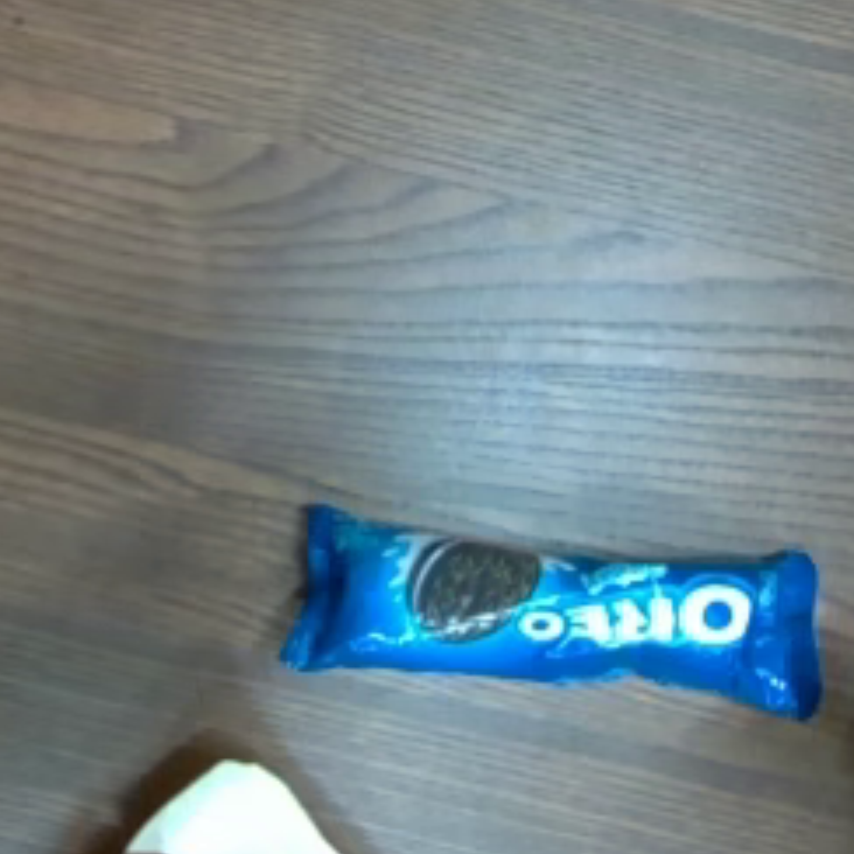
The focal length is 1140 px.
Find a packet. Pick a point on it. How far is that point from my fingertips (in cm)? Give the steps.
Where the fingertips would meet: at (359, 730), depth ≈ 9.5 cm
Packet: at (428, 603), depth ≈ 39.6 cm
Forward = object depth − fingertip depth = 39.6 − 9.5 = 30.1 cm
Right of the fingertips ≈ 2.1 cm
Down from the fingertips ≈ 6.2 cm
Distance = √(forward² + right² + down²) = √(30.1² + 2.1² + 6.2²) = 30.8 cm
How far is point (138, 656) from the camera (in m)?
0.426
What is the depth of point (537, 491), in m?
0.438
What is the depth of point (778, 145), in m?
0.453
